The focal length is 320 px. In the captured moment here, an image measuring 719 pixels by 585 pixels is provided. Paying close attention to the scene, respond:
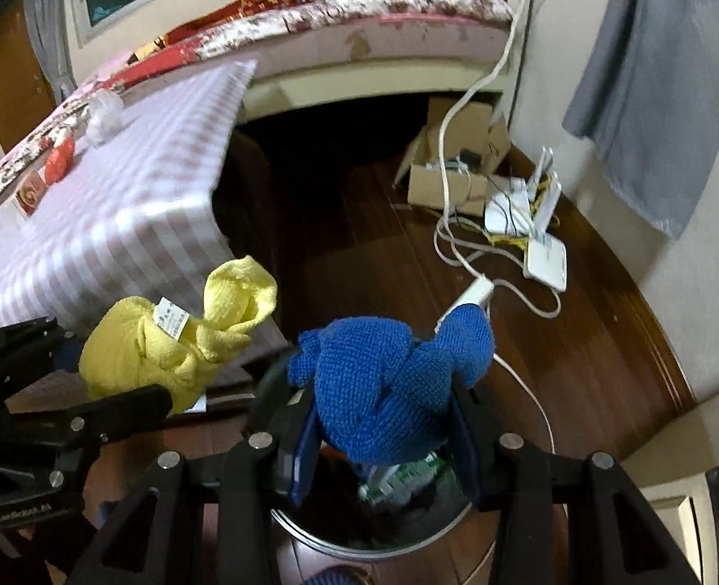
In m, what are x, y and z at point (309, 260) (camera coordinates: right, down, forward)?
(-0.115, -0.071, 0.715)

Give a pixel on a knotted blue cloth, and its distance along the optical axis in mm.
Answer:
(395, 381), 94 mm

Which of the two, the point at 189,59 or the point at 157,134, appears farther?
the point at 189,59

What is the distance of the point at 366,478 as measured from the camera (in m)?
0.331

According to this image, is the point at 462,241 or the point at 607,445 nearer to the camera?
the point at 607,445

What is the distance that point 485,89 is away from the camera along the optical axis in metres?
0.710

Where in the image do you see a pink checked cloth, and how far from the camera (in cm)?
(137, 184), 19.3 cm

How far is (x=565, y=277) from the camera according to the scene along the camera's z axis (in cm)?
60.5

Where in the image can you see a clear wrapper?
(103, 115)

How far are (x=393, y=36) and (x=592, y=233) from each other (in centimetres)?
67.5

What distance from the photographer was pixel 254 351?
1.115 ft

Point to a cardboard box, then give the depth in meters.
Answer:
(457,164), 0.810 meters

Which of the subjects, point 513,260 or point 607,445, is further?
point 513,260

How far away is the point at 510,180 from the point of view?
798 millimetres

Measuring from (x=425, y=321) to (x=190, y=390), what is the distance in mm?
515

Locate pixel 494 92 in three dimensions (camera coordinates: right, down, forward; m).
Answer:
(0.381, -0.589, 0.735)

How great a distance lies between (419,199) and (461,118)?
314mm

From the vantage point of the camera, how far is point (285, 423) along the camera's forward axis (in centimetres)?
8.6

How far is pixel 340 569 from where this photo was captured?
0.348 meters

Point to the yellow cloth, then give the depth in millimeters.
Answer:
[171,344], 121 millimeters

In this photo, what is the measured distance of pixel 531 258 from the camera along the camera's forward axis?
609mm

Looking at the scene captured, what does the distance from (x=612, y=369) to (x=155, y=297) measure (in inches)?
29.73
